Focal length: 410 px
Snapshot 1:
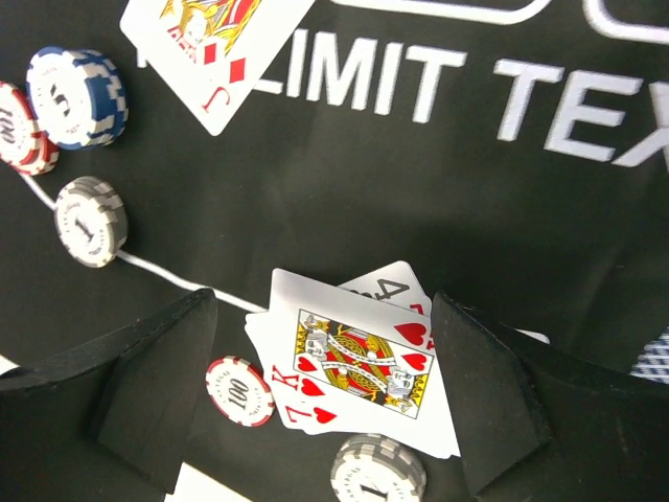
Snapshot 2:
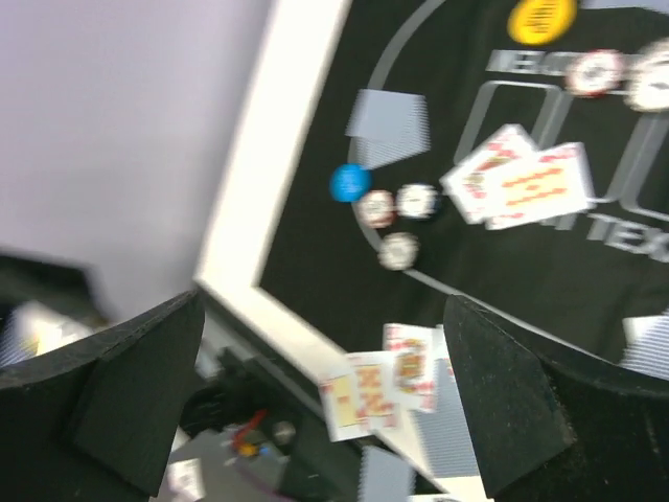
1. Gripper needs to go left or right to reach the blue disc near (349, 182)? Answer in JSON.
{"answer": "right"}
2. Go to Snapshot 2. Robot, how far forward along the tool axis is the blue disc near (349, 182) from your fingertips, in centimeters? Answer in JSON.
{"answer_cm": 32.4}
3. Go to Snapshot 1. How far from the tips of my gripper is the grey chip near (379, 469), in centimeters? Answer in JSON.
{"answer_cm": 7.9}
